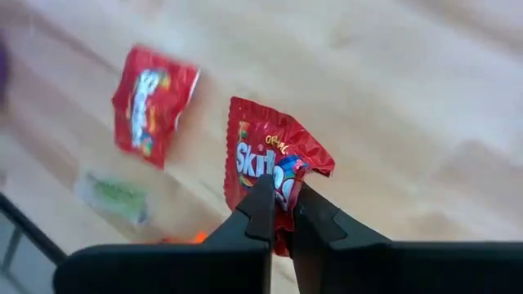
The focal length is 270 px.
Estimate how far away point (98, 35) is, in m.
0.213
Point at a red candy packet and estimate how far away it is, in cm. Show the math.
Position in the image: (151, 98)
Edge pixels: (130, 152), (166, 57)
Size in pixels = √((166 - 130)² + (152 - 57)²) = 102 px
True size ≈ 7.7 cm
Depth = focal length · true size / size in pixels = 270 · 7.7 / 102 = 20.4 cm
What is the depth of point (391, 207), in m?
0.160
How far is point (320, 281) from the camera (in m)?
0.063
